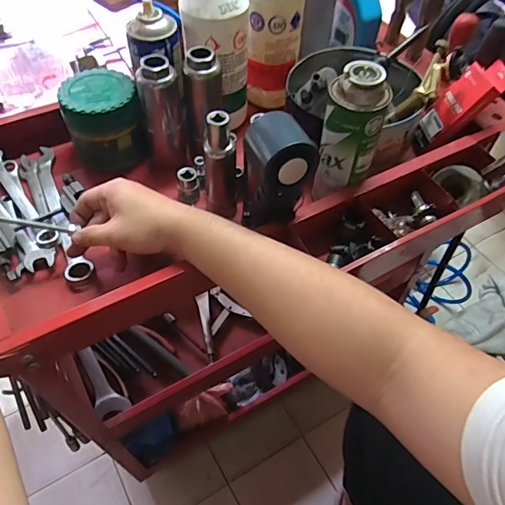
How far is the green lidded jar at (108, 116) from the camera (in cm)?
60.2
